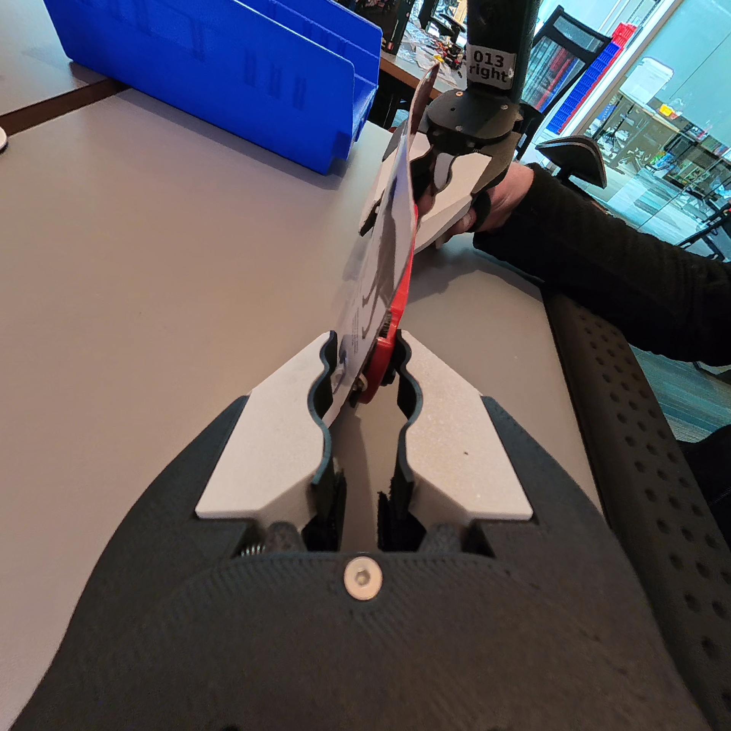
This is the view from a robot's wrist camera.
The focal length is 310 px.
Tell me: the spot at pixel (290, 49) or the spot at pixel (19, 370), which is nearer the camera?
spot at pixel (19, 370)
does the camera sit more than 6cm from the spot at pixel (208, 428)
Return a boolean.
true
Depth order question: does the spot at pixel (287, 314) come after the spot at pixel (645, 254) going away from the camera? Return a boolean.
false
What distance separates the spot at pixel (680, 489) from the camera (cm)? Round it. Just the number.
24
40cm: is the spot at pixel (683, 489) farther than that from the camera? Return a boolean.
false
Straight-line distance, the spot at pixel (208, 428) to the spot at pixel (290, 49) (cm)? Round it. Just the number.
34
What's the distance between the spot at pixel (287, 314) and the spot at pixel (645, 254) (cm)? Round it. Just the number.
38
